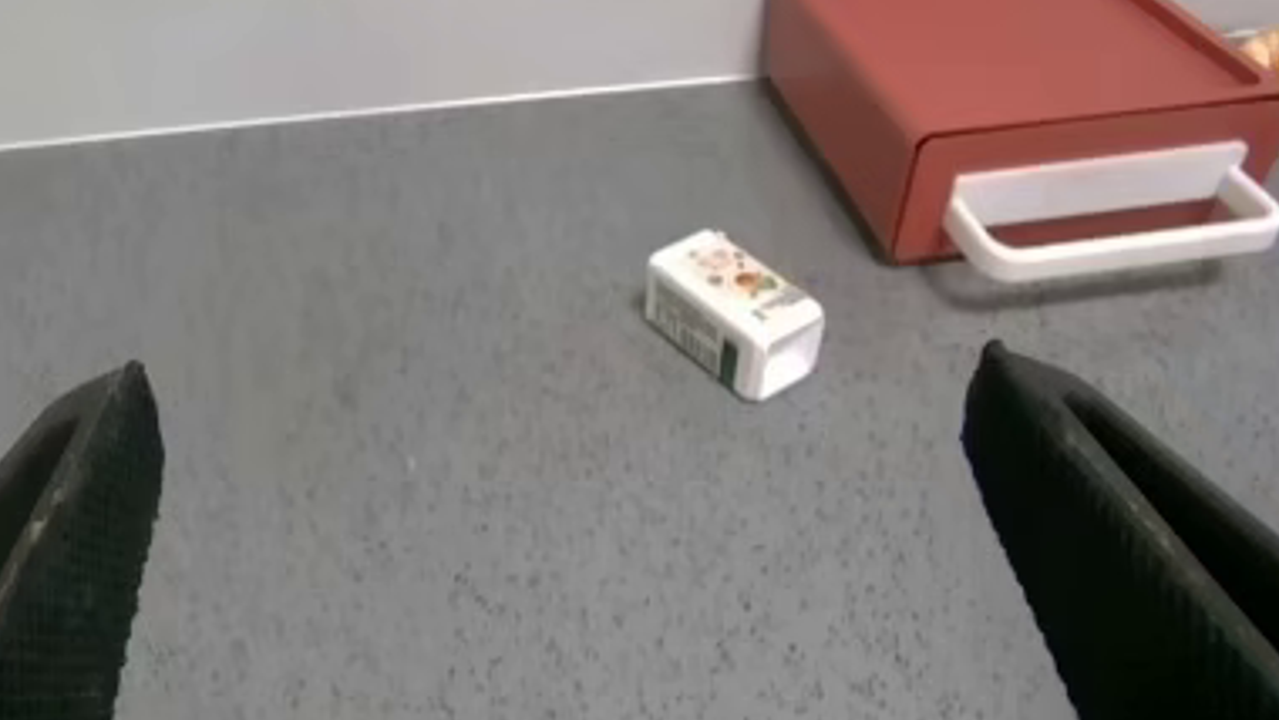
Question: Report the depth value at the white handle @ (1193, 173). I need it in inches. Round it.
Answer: 21 in

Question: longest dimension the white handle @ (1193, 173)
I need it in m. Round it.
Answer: 0.16 m

